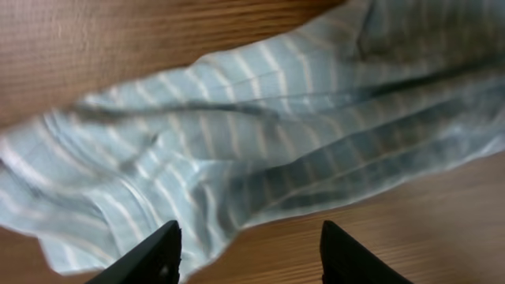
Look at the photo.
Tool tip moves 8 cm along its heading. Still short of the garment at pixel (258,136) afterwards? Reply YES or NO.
NO
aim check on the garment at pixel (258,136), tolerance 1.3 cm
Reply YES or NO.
NO
